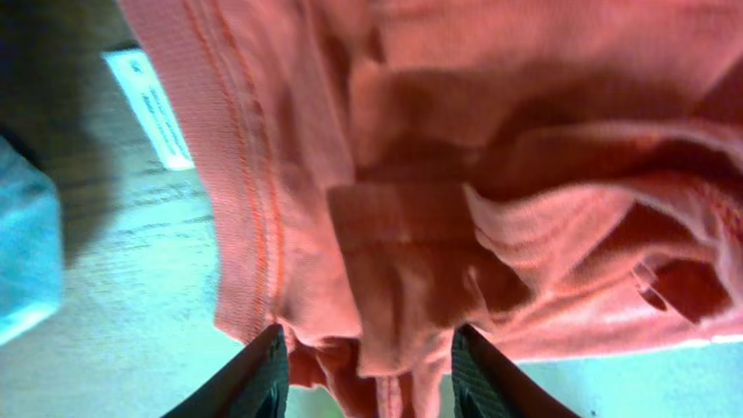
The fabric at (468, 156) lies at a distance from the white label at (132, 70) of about 4in.
